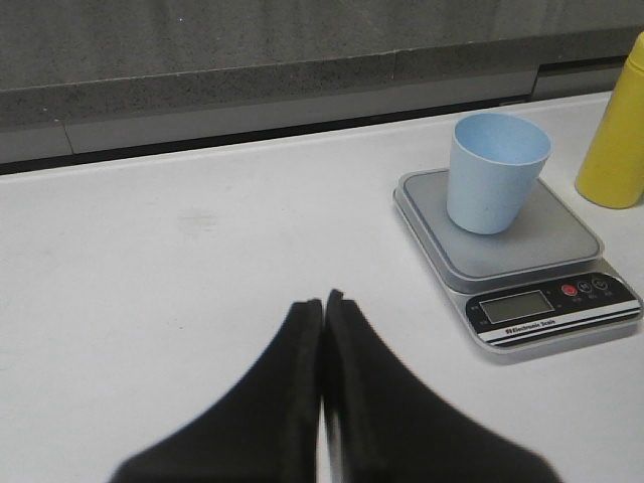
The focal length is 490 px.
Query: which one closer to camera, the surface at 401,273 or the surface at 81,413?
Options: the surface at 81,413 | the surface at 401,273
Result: the surface at 81,413
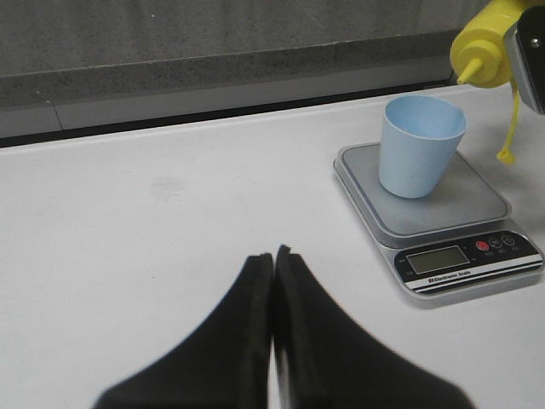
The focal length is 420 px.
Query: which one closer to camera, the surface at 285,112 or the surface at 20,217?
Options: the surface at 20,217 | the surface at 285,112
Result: the surface at 20,217
